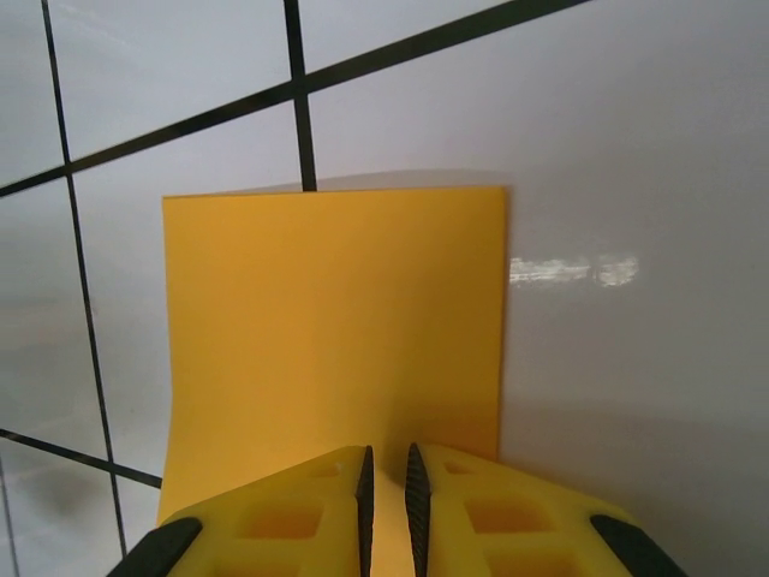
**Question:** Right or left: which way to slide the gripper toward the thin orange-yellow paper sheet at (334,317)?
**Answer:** Left.

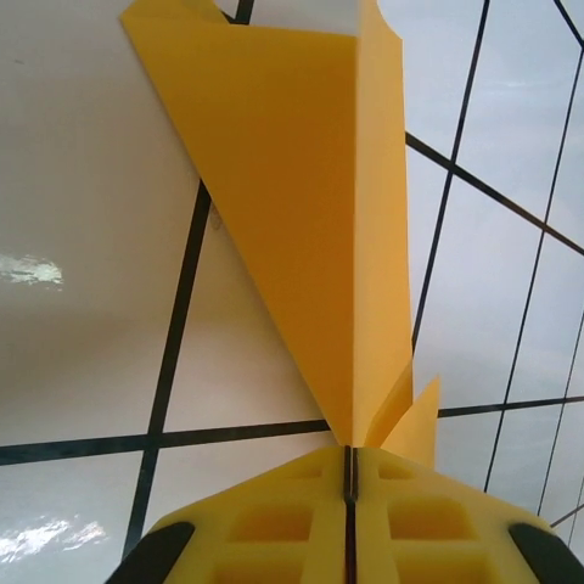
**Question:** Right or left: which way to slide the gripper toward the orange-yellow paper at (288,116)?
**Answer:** Left.

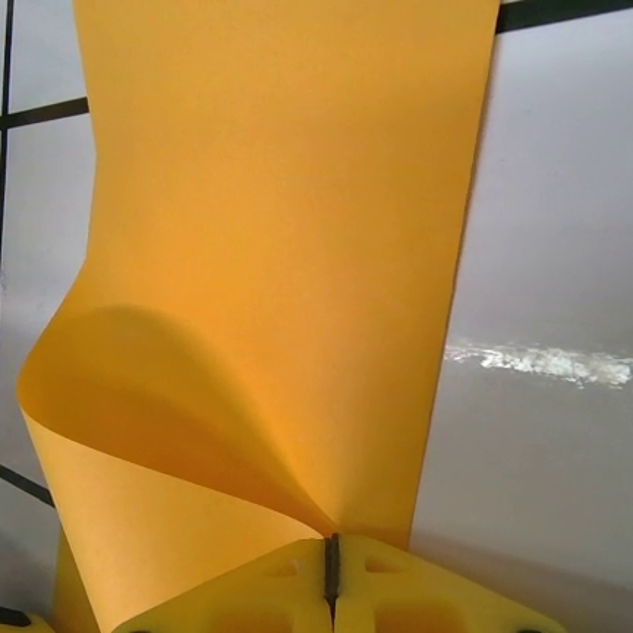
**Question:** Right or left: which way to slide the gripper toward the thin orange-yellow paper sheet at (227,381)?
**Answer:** Left.

